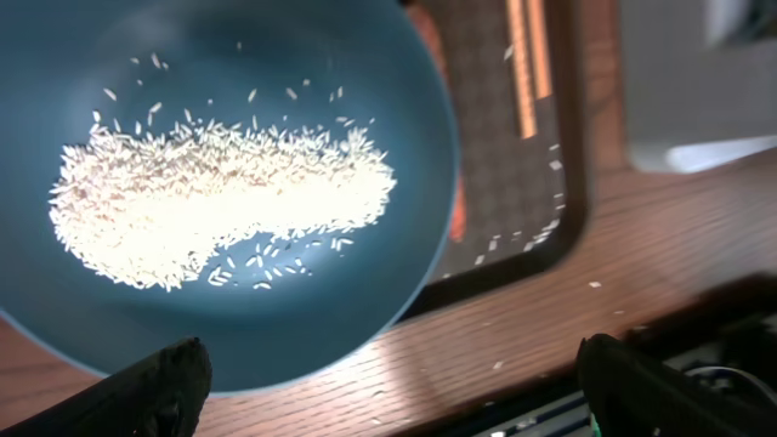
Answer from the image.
Question: Fill the blank with left or right so the sentence is correct for the camera view: 'The gripper is not to the ___ of the rice.'
Format: JSON
Answer: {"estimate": "left"}

Question: Would shoving the dish located at (244,182) leftward bring it closer to the middle of the picture? Format: JSON
Answer: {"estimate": "no"}

Question: To drop the rice out of the shot soonest, which way should the camera pan, right or left? Format: JSON
Answer: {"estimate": "right"}

